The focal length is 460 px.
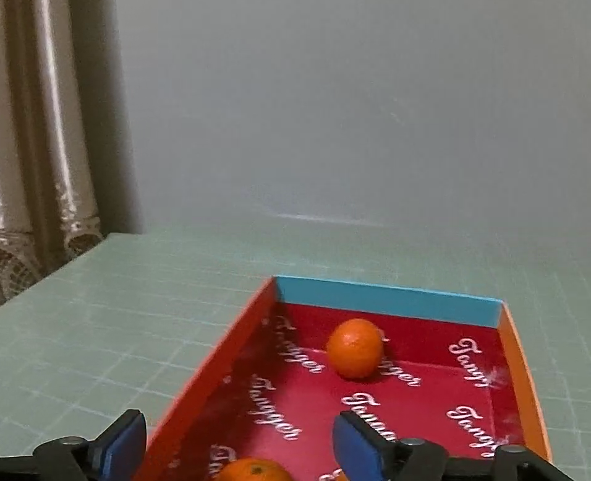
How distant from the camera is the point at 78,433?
0.808ft

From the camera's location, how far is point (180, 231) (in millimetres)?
667

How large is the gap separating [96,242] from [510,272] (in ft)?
1.840

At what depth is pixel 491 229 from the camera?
52.7cm

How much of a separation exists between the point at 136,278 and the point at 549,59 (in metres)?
0.527

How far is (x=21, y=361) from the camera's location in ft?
1.048

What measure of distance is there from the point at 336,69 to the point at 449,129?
0.489ft

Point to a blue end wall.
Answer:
(387,299)

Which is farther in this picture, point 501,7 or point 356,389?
point 501,7

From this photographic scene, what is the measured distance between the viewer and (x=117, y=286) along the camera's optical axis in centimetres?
45.6

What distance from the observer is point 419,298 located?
0.308 m

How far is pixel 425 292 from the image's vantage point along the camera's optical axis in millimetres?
306

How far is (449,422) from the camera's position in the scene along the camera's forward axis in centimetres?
26.1

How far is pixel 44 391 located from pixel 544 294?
0.468m

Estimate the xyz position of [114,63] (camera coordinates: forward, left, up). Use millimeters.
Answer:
(616, 256, 270)

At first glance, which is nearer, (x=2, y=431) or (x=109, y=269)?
(x=2, y=431)

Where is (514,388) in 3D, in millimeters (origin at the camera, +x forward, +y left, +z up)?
(232, -126, -78)

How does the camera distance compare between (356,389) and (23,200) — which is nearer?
(356,389)
